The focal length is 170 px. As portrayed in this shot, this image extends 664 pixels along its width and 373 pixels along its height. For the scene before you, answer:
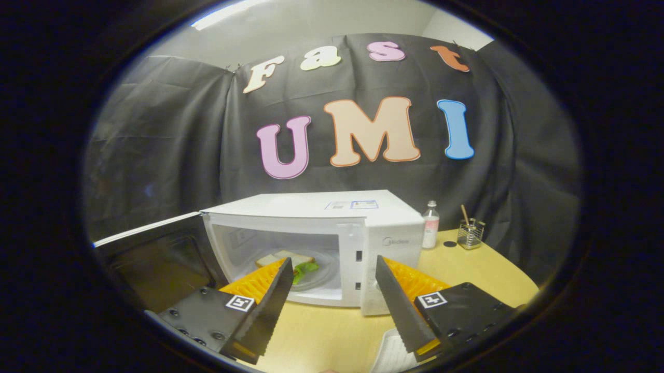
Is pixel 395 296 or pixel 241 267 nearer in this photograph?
pixel 395 296

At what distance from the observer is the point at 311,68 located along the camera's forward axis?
626 mm

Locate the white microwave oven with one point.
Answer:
[363, 228]

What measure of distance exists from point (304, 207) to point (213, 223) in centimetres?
19.8

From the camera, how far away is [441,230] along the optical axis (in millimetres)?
600

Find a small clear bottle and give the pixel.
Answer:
(429, 225)

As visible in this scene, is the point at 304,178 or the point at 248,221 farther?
the point at 304,178

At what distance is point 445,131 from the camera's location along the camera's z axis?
1.717 feet

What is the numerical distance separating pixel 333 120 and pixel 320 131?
7.5 cm

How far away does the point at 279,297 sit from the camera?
0.095m

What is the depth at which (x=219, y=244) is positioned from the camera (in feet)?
0.910

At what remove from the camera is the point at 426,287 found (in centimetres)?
8.4

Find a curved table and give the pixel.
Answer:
(321, 336)

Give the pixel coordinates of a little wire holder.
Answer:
[469, 235]

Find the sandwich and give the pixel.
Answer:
(271, 260)

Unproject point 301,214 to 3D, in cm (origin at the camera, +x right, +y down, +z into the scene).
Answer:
(-5.1, 4.3, 26.1)

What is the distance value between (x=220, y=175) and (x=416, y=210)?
1.058 metres

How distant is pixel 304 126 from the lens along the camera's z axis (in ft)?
2.176

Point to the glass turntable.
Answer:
(321,274)

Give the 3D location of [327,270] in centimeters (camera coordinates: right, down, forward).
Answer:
(-1.6, 22.4, 36.4)

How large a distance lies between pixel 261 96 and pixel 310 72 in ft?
1.005

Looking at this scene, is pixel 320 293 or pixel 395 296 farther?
pixel 320 293

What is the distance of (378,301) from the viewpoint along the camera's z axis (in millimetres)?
216
